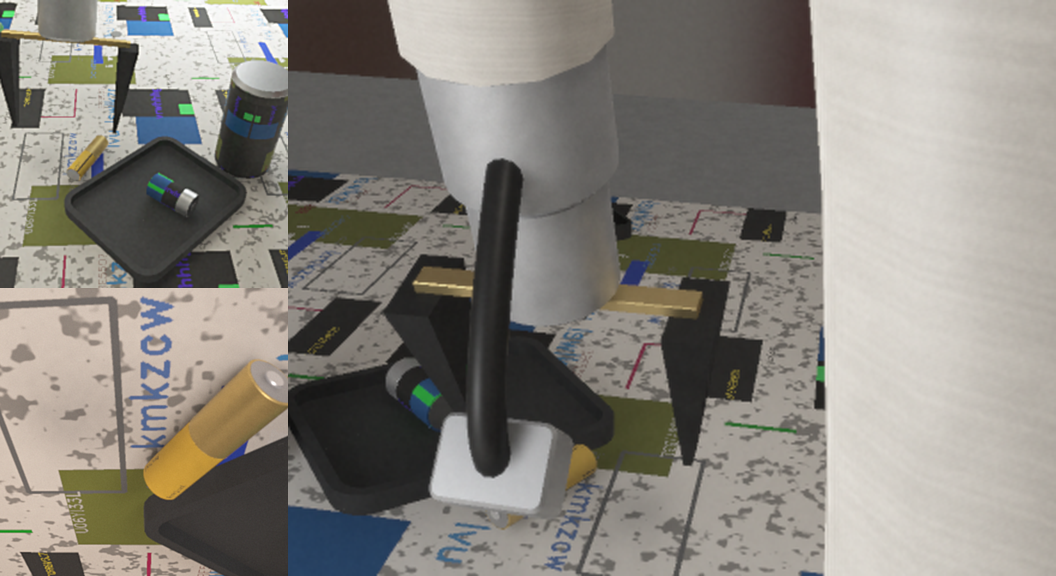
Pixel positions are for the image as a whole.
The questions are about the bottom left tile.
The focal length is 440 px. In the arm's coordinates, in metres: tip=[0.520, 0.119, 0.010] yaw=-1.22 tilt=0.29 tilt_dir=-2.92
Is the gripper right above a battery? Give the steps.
Battery: pixel (220, 428)
Where the gripper would land: (140, 400)
Error right in the image ≈ 0.025 m
Error up in the image ≈ 0.006 m (measured parallel to the ground, though from here the point appears below the landing spot)
Image right, in the arm's axes = (cos(yaw), sin(yaw)) = (cos(-1.22), sin(-1.22)) = (0.344, -0.939)
Image up, in the arm's axes = (-sin(yaw), cos(yaw)) = (0.939, 0.344)
Move = error right × image right + error up × image up = 0.025 × (0.344, -0.939) + 0.006 × (0.939, 0.344) = (0.014, -0.021) m
New position = tip + move = (0.520, 0.119) + (0.014, -0.021) = (0.534, 0.098) m
Length of the move = √(0.014² + (-0.021)²) = 0.025 m
Lined up (within 0.02 m)? 0.025 ≥ 0.02, so no
